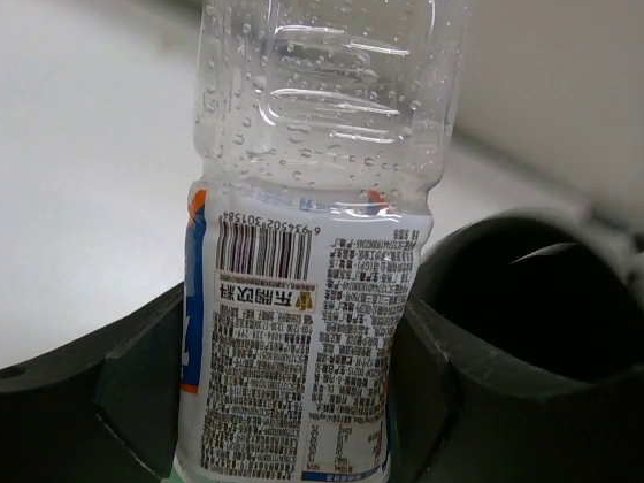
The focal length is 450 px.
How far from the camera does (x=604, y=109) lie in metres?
0.591

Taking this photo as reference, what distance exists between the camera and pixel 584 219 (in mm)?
741

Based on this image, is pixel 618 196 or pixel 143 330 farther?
pixel 618 196

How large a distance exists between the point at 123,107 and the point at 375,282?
1.379ft

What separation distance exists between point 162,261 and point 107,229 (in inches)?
2.24

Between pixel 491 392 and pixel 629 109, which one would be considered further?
pixel 629 109

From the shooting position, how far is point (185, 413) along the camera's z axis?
10.8 cm

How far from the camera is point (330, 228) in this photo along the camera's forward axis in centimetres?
10.3

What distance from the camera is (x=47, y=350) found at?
356 mm

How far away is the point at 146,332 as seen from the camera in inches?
3.88

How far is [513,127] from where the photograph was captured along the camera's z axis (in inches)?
25.62

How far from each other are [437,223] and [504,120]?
190mm

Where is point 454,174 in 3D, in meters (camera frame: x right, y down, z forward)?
(0.183, -0.093, 0.630)

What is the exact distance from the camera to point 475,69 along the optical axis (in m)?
0.565

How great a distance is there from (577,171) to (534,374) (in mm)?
752

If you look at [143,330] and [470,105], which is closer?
[143,330]

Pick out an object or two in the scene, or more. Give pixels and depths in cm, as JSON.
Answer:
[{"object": "white barcode label", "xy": [281, 340], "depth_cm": 10.5}]

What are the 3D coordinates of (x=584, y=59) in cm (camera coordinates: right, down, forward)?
(30.2, -21.0, 52.4)
